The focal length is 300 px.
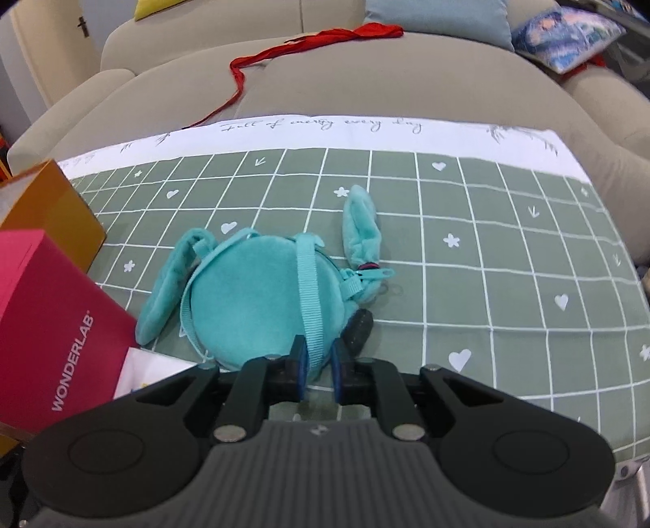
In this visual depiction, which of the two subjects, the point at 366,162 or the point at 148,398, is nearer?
the point at 148,398

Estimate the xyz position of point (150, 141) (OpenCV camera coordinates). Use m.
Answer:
(-0.268, -0.208, 0.392)

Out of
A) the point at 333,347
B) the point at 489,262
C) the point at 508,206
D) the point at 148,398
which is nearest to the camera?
the point at 148,398

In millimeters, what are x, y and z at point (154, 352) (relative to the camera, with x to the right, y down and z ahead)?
(-119, 57, 190)

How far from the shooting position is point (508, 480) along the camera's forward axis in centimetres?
4.0

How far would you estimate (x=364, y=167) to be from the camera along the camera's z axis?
280mm

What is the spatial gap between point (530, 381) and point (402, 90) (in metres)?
0.417

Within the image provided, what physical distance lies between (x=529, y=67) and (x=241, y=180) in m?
0.736

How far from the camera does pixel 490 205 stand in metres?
0.236

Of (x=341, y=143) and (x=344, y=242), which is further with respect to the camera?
(x=341, y=143)

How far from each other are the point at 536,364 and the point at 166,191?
377mm

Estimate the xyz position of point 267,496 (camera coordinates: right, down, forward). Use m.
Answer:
(-0.009, 0.039, 0.042)

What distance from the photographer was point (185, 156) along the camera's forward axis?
0.341 m

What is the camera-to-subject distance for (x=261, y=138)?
33.6cm

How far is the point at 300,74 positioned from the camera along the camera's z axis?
1.489ft

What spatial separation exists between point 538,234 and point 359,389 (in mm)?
223

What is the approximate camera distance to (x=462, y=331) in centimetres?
17.8

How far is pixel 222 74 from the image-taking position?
1.749 feet

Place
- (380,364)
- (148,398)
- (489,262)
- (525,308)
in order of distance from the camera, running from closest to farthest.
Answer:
(148,398) → (380,364) → (525,308) → (489,262)

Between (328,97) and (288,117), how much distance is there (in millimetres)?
85

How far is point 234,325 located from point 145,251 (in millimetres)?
152

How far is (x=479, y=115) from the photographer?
34.2 cm

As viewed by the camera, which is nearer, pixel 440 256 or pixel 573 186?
pixel 440 256
